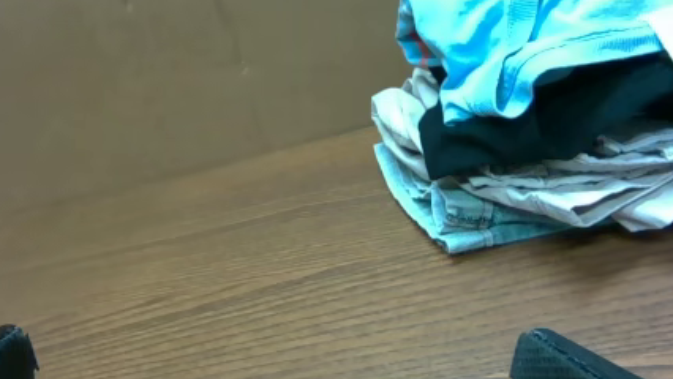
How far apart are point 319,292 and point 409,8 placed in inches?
8.89

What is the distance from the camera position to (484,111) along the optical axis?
1.073 ft

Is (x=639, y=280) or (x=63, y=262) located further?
(x=63, y=262)

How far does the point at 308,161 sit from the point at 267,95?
0.094 metres

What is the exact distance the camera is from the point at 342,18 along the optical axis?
1.813 ft

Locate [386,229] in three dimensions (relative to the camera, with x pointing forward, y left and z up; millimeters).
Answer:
(441, -40, -33)

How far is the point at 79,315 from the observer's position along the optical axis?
43.9cm

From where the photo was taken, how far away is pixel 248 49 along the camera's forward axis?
0.568m

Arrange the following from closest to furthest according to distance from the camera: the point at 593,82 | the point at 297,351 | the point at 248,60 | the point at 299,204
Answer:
the point at 593,82 < the point at 297,351 < the point at 299,204 < the point at 248,60

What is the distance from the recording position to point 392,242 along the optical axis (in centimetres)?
42.4

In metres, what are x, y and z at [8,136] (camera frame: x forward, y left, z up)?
(0.621, 0.430, 0.069)

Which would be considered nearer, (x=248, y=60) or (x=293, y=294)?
(x=293, y=294)

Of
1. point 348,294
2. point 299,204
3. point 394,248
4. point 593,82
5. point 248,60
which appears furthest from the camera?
point 248,60

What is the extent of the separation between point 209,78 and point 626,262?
0.443 m

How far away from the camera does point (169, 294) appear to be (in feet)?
1.427

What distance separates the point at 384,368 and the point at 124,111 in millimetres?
457

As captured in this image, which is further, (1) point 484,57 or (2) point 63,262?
(2) point 63,262

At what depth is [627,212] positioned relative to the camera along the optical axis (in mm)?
330

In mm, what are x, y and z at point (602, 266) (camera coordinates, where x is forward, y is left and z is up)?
(351, -167, -48)

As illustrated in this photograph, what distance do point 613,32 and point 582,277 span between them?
0.150 meters

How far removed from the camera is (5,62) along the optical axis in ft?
1.849

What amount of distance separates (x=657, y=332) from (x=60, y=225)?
61.2cm

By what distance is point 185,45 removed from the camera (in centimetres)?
56.1
